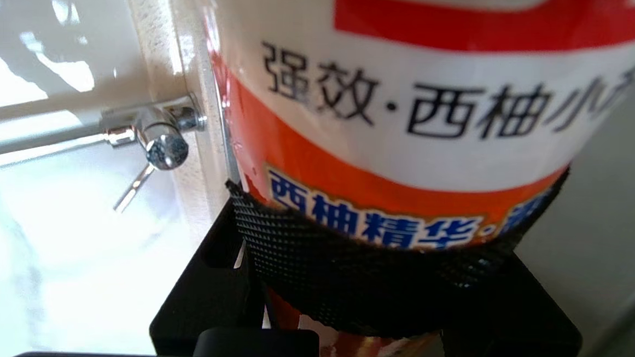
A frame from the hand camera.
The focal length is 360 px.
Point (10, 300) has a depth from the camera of 0.527 m.
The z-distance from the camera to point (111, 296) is 0.621 m.
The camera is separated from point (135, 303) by 0.661 m.
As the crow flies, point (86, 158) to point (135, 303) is 0.321 m.
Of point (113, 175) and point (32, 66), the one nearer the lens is point (32, 66).
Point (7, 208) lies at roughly 0.459 m from the camera.
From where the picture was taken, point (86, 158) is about 0.477 m away.
